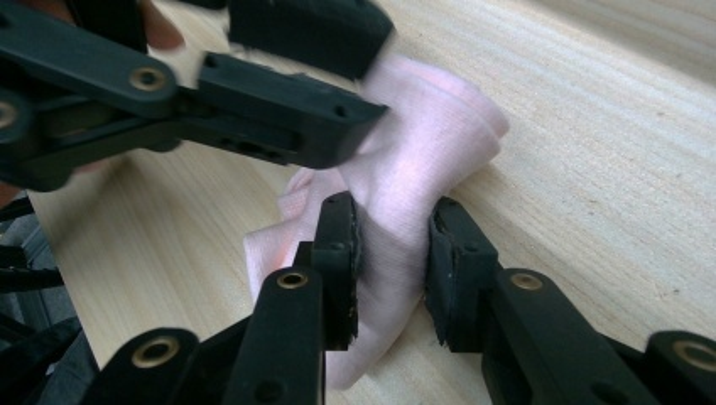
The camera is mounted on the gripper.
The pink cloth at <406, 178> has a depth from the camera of 80 millimeters.
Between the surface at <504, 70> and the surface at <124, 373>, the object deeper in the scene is the surface at <504, 70>.
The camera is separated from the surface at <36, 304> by 896 millimeters.
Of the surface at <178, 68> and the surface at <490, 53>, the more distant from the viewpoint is the surface at <178, 68>.
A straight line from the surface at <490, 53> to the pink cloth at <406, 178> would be 71 millimeters long.
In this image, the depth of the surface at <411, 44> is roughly 135 millimeters.
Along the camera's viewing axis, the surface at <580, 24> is 114 millimeters out.
